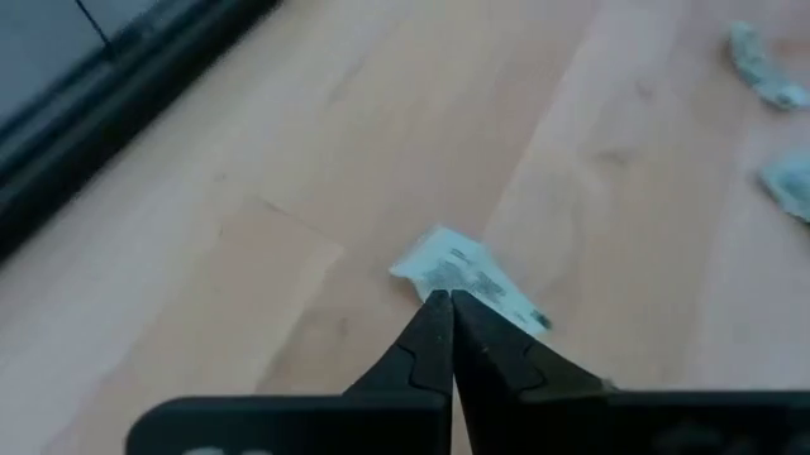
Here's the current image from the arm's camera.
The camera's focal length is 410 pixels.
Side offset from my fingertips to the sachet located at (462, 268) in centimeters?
1 right
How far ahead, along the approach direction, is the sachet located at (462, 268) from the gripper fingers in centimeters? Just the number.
5
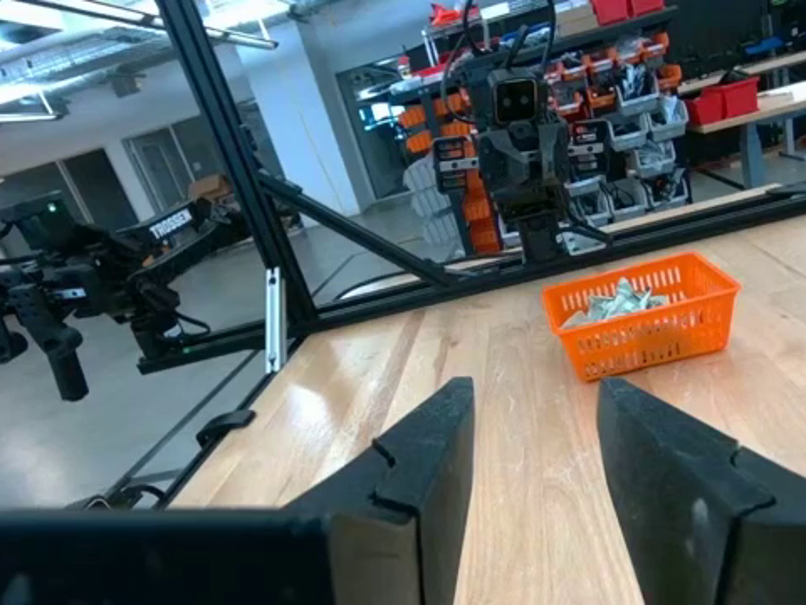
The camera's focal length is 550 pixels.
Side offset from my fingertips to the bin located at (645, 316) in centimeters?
12 right
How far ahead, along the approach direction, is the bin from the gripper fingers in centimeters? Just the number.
30
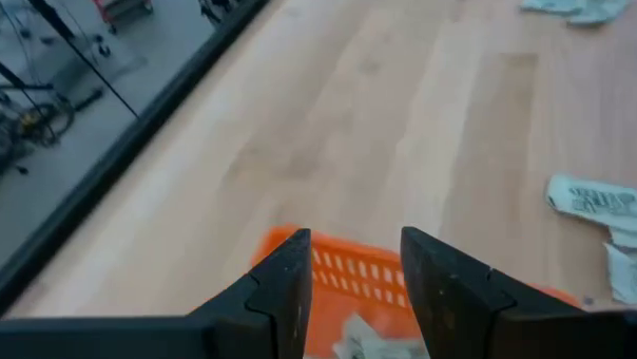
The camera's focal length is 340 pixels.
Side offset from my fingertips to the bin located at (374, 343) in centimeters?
2 right
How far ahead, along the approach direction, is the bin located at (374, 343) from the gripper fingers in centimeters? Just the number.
4
